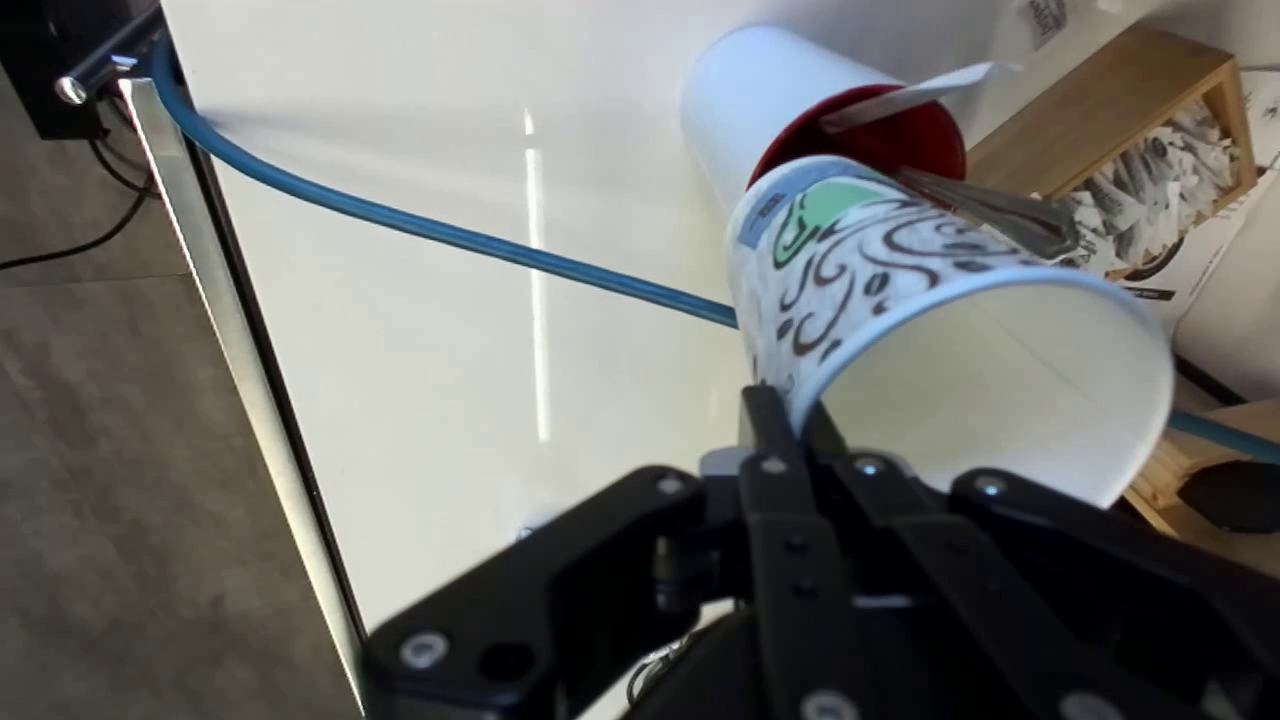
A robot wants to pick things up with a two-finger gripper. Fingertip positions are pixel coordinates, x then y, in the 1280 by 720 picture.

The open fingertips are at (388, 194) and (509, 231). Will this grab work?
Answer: No

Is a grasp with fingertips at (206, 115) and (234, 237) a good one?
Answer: No

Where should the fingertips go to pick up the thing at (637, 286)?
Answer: [[443, 262], [467, 165]]

